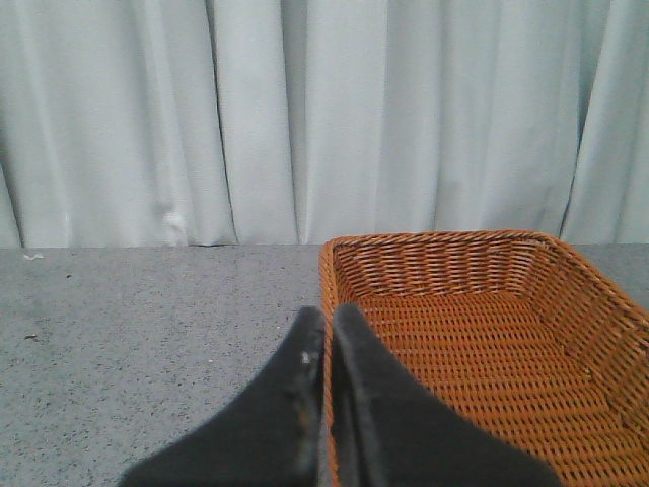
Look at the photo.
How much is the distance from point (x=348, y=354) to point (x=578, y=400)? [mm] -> I'd say 351 mm.
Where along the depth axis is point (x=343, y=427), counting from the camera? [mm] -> Roughly 83 mm.
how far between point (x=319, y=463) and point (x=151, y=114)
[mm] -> It comes to 607 mm.
